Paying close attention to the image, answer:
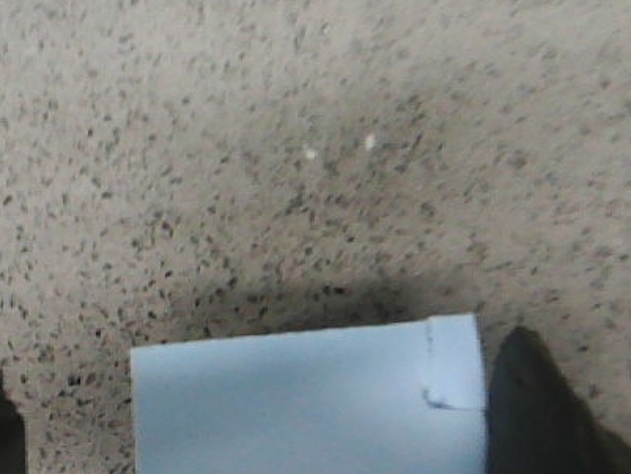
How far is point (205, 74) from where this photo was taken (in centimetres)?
20.3

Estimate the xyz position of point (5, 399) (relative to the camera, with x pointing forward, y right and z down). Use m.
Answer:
(0.097, -0.040, 0.021)

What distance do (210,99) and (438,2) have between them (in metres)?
0.07

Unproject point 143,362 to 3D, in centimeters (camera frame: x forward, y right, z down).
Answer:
(12.9, -2.9, 2.1)

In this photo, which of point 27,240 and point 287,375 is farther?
point 27,240

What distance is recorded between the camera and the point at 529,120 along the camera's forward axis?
0.654ft

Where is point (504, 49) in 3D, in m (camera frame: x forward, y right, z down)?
(0.203, 0.048, -0.048)

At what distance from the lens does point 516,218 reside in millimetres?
195

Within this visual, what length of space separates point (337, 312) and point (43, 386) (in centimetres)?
7.5

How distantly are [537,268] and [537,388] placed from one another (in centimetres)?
9.6

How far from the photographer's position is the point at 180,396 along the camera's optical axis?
5.04 inches

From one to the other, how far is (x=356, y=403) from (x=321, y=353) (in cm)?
1.0

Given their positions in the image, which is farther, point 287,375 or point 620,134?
point 620,134

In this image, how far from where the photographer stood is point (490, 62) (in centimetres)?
20.3

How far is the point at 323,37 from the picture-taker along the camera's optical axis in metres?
0.20

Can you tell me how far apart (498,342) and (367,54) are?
8.0cm

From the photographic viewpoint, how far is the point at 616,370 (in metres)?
0.19

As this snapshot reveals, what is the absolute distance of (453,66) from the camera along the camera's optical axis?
7.97 inches

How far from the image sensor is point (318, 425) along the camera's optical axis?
127 millimetres

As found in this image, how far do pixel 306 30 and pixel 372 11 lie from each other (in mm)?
18
